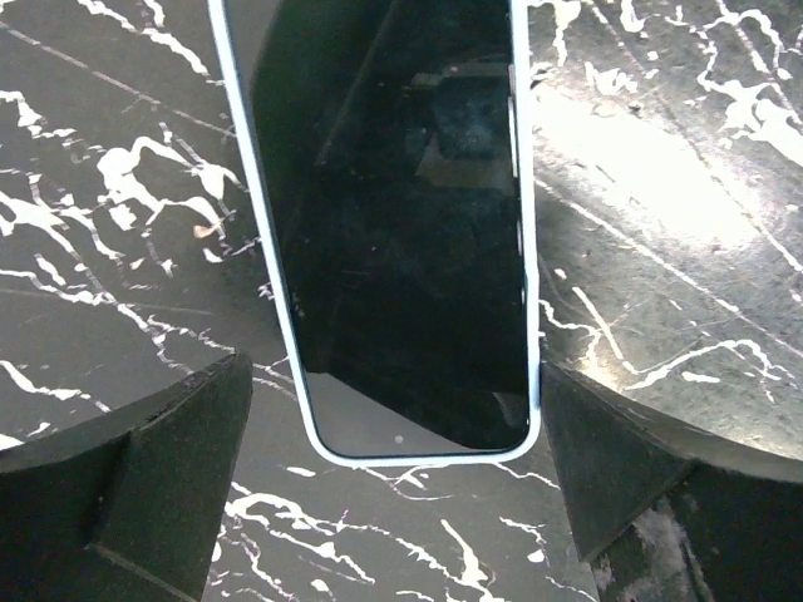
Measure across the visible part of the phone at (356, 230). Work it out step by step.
Real size ≈ 7.8 cm
Endpoints: (260, 234), (533, 224)
Size in pixels = sqrt((533 - 260)^2 + (234 - 224)^2) = 273 px
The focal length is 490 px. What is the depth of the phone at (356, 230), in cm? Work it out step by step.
Depth = focal length * real size / size in pixels = 490 * 7.8 / 273 = 14.0 cm
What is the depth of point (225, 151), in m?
0.143
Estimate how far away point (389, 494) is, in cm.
18.3
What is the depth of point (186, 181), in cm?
14.8
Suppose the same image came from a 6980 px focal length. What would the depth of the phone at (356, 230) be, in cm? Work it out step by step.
Depth = focal length * real size / size in pixels = 6980 * 7.8 / 273 = 199.4 cm
